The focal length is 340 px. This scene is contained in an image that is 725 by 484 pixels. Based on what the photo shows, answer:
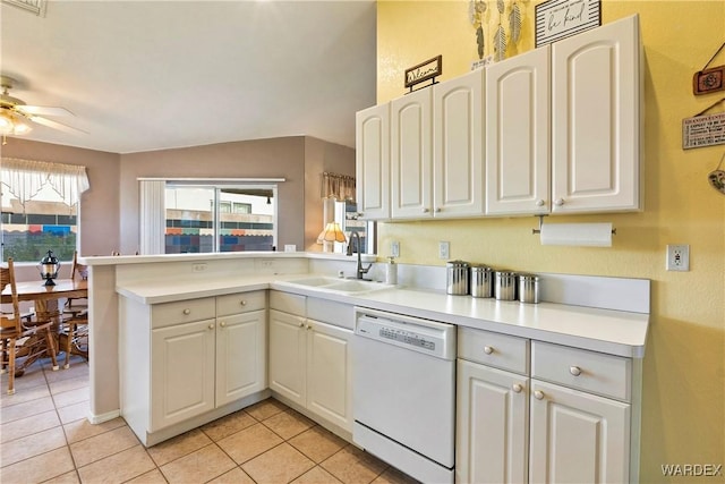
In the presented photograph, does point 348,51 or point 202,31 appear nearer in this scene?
point 202,31

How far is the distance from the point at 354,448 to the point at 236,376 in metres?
0.92

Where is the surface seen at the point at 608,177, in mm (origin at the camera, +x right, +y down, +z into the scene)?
(997, -261, 1357)

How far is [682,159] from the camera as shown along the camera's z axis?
141 cm

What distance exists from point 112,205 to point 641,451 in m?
6.39

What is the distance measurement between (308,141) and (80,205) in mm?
3411

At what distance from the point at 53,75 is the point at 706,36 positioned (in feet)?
13.9

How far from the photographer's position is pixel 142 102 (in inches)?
134

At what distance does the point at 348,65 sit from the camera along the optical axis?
314 centimetres

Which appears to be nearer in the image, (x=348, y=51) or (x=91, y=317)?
(x=91, y=317)

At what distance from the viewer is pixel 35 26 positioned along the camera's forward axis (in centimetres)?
221

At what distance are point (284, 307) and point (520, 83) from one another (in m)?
1.92

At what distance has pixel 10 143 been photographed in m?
4.30

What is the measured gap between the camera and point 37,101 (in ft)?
10.8

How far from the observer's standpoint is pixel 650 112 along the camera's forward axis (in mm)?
1471

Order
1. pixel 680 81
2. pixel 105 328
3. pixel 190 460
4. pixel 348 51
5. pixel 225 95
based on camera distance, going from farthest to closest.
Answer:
pixel 225 95, pixel 348 51, pixel 105 328, pixel 190 460, pixel 680 81

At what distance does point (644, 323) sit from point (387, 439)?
1.26 metres

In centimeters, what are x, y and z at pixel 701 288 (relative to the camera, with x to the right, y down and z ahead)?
(140, 19, 138)

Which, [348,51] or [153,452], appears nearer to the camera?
[153,452]

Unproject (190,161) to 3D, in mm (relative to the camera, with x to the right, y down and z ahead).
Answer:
(-2611, -1224, 5102)

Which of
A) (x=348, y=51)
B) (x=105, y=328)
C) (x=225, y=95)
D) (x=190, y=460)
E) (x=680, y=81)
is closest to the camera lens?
(x=680, y=81)

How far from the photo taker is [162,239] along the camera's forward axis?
5.09m

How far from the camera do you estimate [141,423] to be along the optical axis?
2021 mm
